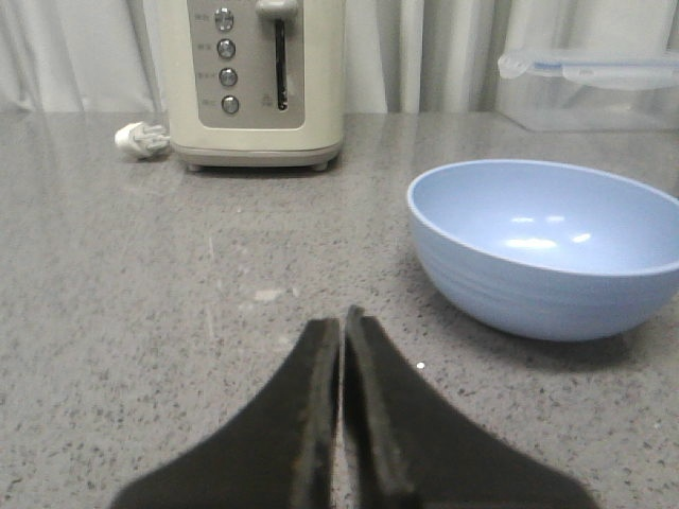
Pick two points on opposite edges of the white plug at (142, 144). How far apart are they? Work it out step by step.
Actual size ≈ 3.3 cm
Opposite edges: (142, 122), (142, 158)
Size in the image = 158 - 122 = 36 px
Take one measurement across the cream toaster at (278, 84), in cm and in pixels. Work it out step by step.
Actual size ≈ 14.0 cm
Opposite edges: (166, 84), (343, 84)
Size in the image = 343 - 166 = 177 px
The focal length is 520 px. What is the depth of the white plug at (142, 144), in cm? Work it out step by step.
Depth = focal length * actual size / size in the image = 520 * 3.3 / 36 = 47.7 cm
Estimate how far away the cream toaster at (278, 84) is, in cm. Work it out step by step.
Depth = focal length * actual size / size in the image = 520 * 14.0 / 177 = 41.1 cm
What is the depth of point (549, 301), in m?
0.205
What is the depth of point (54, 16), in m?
0.611
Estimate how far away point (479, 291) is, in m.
0.221
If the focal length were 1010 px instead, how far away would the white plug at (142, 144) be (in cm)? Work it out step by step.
Depth = focal length * actual size / size in the image = 1010 * 3.3 / 36 = 92.6 cm
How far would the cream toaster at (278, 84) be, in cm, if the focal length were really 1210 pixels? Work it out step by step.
Depth = focal length * actual size / size in the image = 1210 * 14.0 / 177 = 95.7 cm
